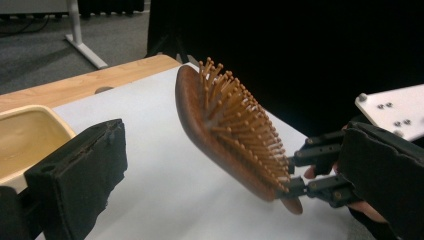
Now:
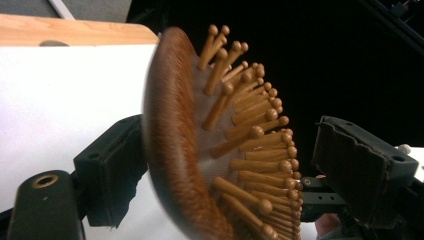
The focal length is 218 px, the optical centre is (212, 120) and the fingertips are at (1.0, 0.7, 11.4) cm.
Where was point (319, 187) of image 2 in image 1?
[319, 143]
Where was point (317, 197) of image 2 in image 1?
[318, 150]
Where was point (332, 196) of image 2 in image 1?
[331, 147]
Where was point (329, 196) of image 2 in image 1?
[328, 147]
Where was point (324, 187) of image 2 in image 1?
[324, 142]
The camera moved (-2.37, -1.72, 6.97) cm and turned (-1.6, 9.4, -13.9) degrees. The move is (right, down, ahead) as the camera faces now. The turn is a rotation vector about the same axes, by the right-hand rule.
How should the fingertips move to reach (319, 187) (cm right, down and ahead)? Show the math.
Match in image 1: (319, 143)
Lens distortion: small
Corrected for the turn = (319, 143) rotated by (1.6, -9.4, 13.9) degrees = (270, 155)
Shift in x = 270 - 319 = -49 px
Pixels from centre = 270 - 212 = 58 px
Depth = (focal length * move right - pixels from centre * move ahead) / shift = (218 * (-2.37) - 58 * 6.97) / (-49) = (-516.66 - 404.26) / (-49) = -920.92 / (-49) = 18.8 cm
Right of the camera ~ 9.4 cm
Down from the camera ~ 5.9 cm
Offset = (right, down, depth) - fingertips = (9.4, 5.9, 18.8) - (1.0, 0.7, 11.4) = (8.4, 5.2, 7.4) cm
Would the fingertips close on that exact spot? no
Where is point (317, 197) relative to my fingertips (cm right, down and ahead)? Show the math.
Match in image 1: (318, 150)
Lens distortion: small
Corrected for the turn = (318, 150) rotated by (1.6, -9.4, 13.9) degrees = (268, 161)
Shift in x = 268 - 317 = -49 px
Pixels from centre = 268 - 212 = 56 px
Depth = (focal length * move right - pixels from centre * move ahead) / shift = (218 * (-2.37) - 56 * 6.97) / (-49) = (-516.66 - 390.32) / (-49) = -906.98 / (-49) = 18.5 cm
Right of the camera = (x - centre x) * depth / focal length = (317 - 212) * 18.5 / 218 = 8.9 cm
Down from the camera = (y - centre y) * depth / focal length = (197 - 120) * 18.5 / 218 = 6.5 cm
Offset = (right, down, depth) - fingertips = (8.9, 6.5, 18.5) - (1.0, 0.7, 11.4) = (7.9, 5.8, 7.1) cm
Would the fingertips close on that exact spot? no
